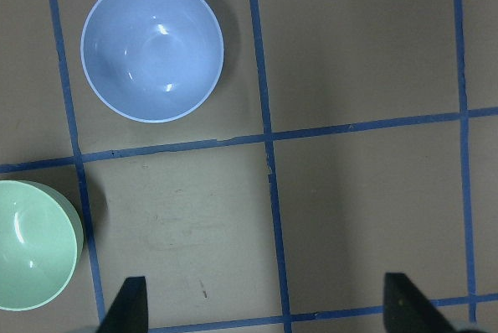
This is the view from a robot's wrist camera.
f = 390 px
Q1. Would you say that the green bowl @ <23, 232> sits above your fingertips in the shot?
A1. Yes.

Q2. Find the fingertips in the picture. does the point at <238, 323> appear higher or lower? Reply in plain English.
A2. In the picture, the point at <238, 323> appears lower than the fingertips.

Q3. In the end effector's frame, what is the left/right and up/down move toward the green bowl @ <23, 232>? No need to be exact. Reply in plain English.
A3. Move 28 centimeters to the left and 9 centimeters down.

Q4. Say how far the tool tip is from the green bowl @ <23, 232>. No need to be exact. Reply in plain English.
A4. Distance is 44 centimeters.

